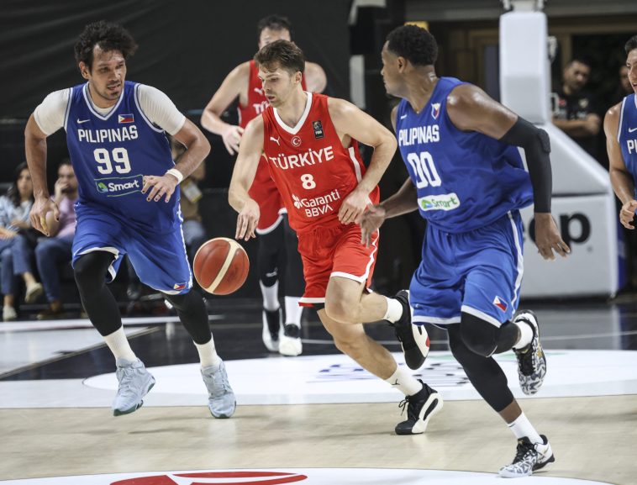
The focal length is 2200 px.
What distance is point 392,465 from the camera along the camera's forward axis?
26.4ft

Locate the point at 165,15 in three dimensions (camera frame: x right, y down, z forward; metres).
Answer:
(-1.50, -2.23, 21.61)

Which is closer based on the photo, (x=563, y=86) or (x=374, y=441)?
(x=374, y=441)

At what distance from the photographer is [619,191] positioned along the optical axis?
34.4 ft

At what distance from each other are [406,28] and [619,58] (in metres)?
18.9

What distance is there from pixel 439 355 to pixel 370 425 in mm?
4222

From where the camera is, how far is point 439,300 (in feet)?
27.1

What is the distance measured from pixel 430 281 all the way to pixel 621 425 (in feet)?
3.82

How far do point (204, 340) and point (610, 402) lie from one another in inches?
77.4

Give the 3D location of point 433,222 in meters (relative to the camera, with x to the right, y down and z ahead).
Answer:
(0.45, -0.08, 8.53)

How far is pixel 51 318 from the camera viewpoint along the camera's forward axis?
20875 millimetres

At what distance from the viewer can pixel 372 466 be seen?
26.3 ft

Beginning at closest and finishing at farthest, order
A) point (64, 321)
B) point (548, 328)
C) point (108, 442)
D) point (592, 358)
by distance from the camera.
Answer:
1. point (108, 442)
2. point (592, 358)
3. point (548, 328)
4. point (64, 321)

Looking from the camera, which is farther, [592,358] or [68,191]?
[68,191]

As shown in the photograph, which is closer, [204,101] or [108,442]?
[108,442]

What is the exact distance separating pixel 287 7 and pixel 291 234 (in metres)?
6.54

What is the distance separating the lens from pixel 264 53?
9.66 metres

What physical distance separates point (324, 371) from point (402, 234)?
1061 centimetres

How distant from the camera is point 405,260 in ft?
76.7

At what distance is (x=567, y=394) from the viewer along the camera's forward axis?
1055 centimetres

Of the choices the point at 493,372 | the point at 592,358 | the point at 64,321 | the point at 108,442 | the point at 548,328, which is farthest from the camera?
the point at 64,321

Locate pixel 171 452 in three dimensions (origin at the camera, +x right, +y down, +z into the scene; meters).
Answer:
(-0.59, 0.84, 8.80)

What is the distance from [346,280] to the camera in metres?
9.66
